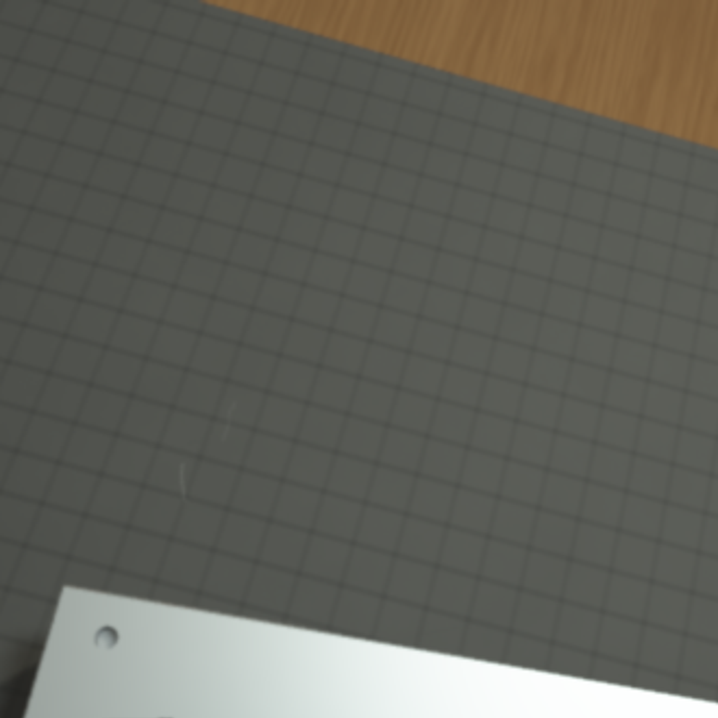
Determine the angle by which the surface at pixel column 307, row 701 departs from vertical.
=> 90 degrees
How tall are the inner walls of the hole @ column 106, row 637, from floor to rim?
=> 5 millimetres
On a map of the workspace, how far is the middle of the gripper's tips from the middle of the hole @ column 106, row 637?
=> 68 millimetres
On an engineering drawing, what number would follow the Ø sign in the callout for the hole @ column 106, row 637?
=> 5 millimetres
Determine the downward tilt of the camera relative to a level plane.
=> 68 degrees
